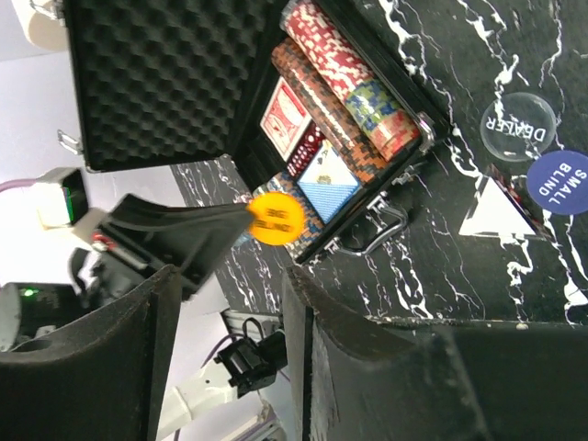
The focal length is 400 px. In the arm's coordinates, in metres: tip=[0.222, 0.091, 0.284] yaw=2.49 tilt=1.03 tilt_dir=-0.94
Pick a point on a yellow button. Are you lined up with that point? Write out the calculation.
Yellow button: at (274, 207)
Going straight down, the gripper lands at: (571, 125)
Offset right in the picture ≈ -0.123 m
Offset up in the picture ≈ -0.079 m
Picture right, in the arm's axes = (cos(yaw), sin(yaw)) = (cos(2.49), sin(2.49)) = (-0.795, 0.606)
Picture up, in the arm's axes = (-sin(yaw), cos(yaw)) = (-0.606, -0.795)
Move = offset right · picture right + offset up · picture up = -0.123 · (-0.795, 0.606) + (-0.079) · (-0.606, -0.795) = (0.146, -0.012) m
Goal = tip + move = (0.222, 0.091) + (0.146, -0.012) = (0.368, 0.079) m
Length of the move = √(0.146² + (-0.012)²) = 0.146 m
Lined up (within 0.02 m)? 0.146 ≥ 0.02, so no
